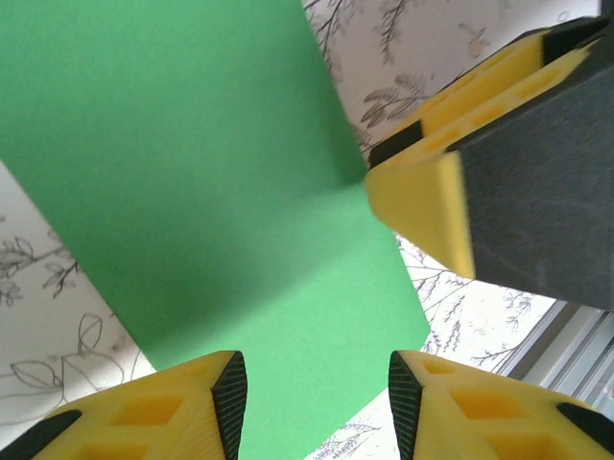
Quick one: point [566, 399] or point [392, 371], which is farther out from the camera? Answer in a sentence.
Point [392, 371] is further.
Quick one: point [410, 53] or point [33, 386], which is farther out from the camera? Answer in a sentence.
Point [410, 53] is further.
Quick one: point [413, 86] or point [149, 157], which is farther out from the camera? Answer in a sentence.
Point [413, 86] is further.
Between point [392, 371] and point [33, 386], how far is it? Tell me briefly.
Close to 9.5 cm.
